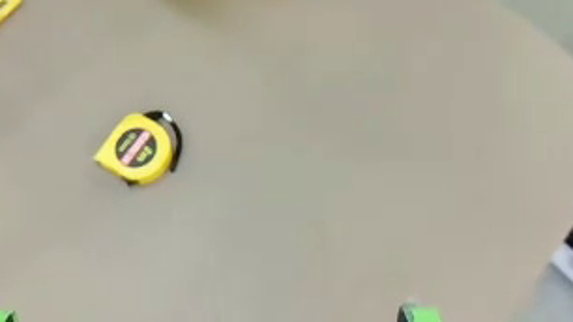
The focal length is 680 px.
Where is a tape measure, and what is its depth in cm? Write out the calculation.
Location: (141, 148)
Endpoints: (122, 179), (169, 116)
Size in pixels = √((169 − 122)² + (179 − 116)²) = 79 px
Actual size ≈ 7.4 cm
Depth = focal length × actual size ÷ size in pixels = 680 × 7.4 ÷ 79 = 63.7 cm
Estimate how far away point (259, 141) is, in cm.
63.1
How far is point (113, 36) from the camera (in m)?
0.683
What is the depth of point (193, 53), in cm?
67.0
